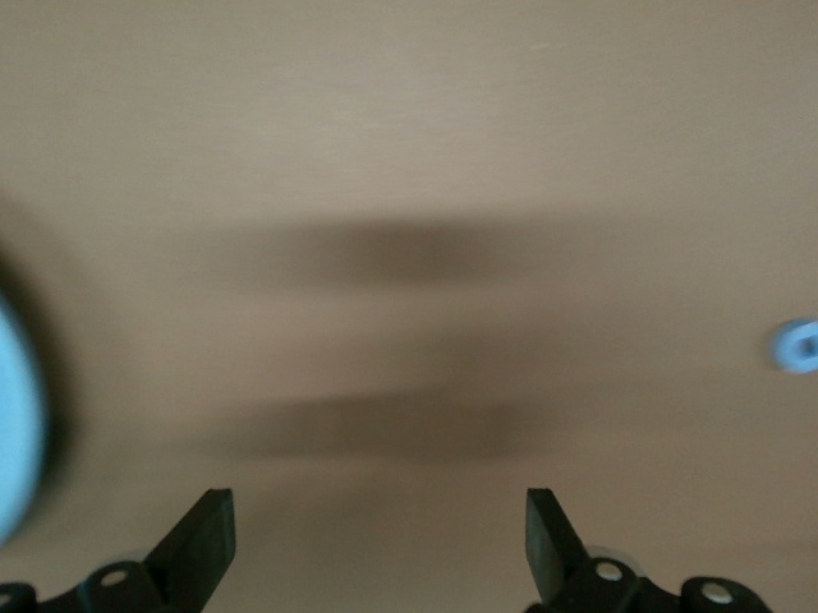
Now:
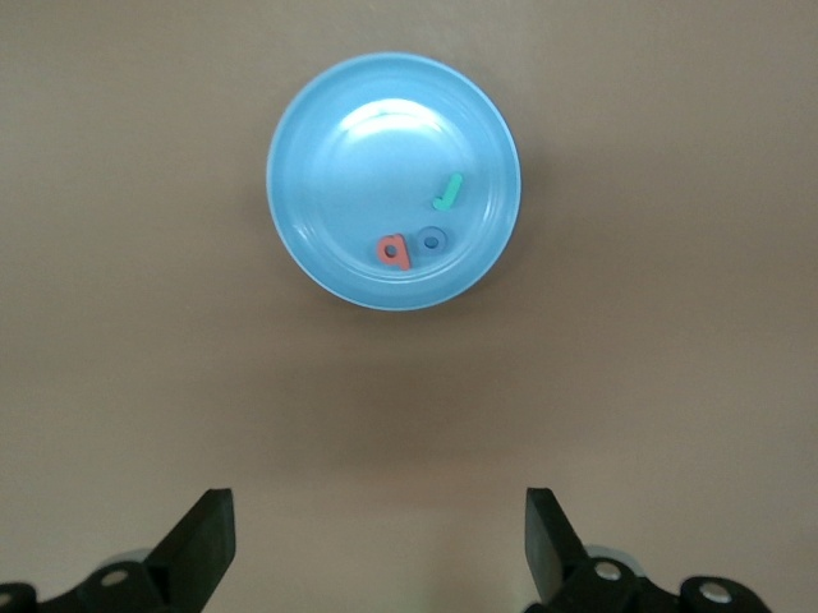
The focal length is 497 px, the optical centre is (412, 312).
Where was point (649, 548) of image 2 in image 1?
out of view
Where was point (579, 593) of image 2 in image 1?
on the gripper
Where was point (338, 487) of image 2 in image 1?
out of view
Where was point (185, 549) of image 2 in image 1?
on the gripper
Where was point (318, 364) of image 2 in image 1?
out of view
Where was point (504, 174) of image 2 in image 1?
[29, 380]
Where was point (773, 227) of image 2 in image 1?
[539, 478]
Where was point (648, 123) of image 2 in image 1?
[302, 304]
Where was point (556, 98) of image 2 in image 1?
[132, 255]
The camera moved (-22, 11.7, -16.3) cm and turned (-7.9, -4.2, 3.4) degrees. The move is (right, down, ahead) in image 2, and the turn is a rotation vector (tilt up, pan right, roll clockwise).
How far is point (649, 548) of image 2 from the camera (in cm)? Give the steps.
Match in image 1: out of view, so can't triangulate
Estimated depth ≈ 55.2 cm
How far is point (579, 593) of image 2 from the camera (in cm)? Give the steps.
Match in image 1: it moves with the camera, so can't triangulate
Estimated depth ≈ 9.7 cm
